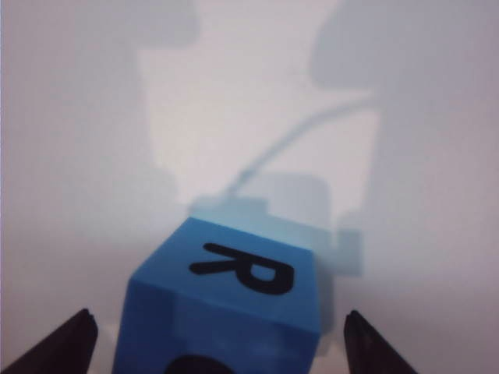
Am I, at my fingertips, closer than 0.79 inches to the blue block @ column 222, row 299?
Yes.
